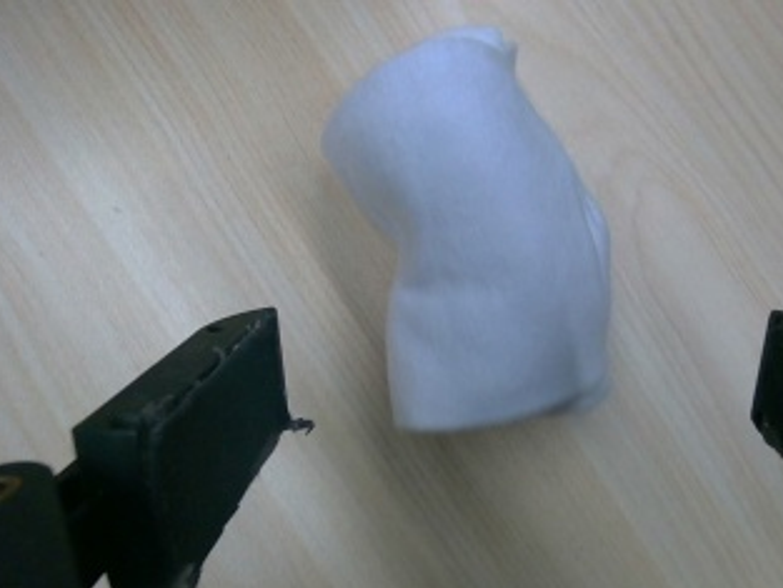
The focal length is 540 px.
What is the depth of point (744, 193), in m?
0.187
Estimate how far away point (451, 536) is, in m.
0.157
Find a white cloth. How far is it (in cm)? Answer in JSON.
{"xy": [444, 153], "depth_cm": 11.7}
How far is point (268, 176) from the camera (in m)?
0.159
